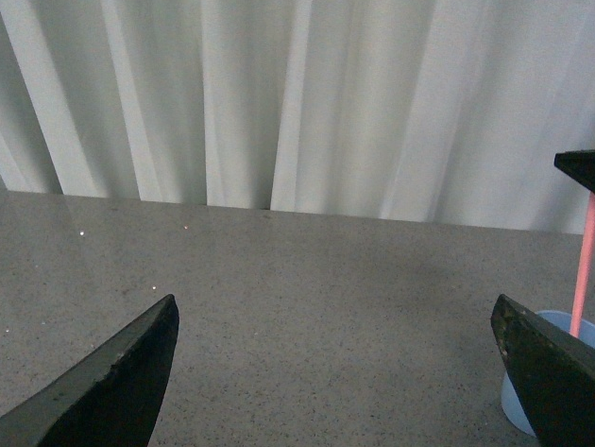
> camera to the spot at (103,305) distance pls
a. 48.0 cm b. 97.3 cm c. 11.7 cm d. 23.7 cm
a
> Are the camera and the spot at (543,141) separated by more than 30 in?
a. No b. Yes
a
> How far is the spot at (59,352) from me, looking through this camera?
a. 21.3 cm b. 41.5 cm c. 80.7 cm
b
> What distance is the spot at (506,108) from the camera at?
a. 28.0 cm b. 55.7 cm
b
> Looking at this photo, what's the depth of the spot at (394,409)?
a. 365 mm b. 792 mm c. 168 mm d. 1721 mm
a
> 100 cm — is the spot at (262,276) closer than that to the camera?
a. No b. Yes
b
